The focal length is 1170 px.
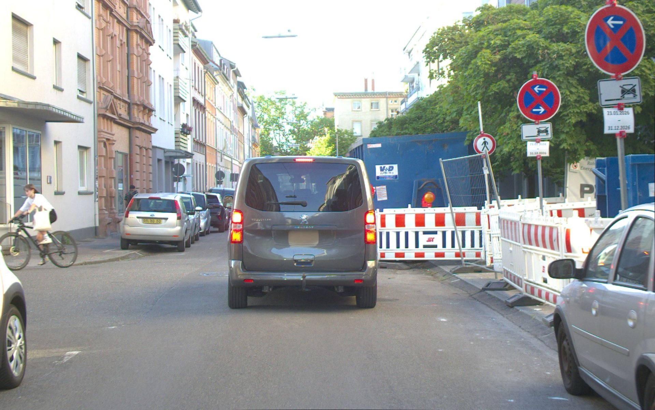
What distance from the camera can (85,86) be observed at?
34991 mm

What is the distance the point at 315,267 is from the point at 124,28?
98.0ft

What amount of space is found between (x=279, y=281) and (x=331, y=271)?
634 millimetres

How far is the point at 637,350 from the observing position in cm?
641

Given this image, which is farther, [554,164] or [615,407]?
[554,164]

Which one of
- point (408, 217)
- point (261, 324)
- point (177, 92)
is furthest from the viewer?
point (177, 92)

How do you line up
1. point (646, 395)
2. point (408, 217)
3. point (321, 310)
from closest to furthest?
point (646, 395) → point (321, 310) → point (408, 217)

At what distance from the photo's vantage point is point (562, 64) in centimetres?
2077

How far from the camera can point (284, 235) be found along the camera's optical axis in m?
13.9

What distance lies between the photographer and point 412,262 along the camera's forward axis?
22246 mm

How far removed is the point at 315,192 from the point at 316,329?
6.22 ft

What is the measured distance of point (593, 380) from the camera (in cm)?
794

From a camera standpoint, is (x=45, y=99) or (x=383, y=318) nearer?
(x=383, y=318)

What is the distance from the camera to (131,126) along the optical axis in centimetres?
4348

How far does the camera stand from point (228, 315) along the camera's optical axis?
14212 mm

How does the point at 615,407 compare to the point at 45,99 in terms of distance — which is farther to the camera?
the point at 45,99

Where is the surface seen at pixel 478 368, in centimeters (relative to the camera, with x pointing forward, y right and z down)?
(1008, 132, 143)

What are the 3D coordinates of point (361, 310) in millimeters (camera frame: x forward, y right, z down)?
(14829, 461, 1382)

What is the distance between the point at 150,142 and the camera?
46828 mm

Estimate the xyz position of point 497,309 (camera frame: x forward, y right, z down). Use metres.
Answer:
(15.00, 2.20, 1.38)

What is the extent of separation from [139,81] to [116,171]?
7.51m

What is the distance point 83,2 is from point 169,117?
65.9 feet

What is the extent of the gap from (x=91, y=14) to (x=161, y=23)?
1652 cm
